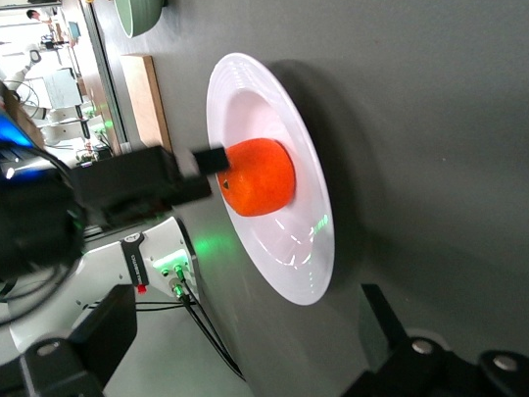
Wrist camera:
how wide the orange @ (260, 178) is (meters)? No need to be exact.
0.07 m
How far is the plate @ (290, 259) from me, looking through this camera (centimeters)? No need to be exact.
33 cm
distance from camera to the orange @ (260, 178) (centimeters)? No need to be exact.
30 cm
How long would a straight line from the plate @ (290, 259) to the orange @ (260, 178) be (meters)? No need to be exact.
0.08 m
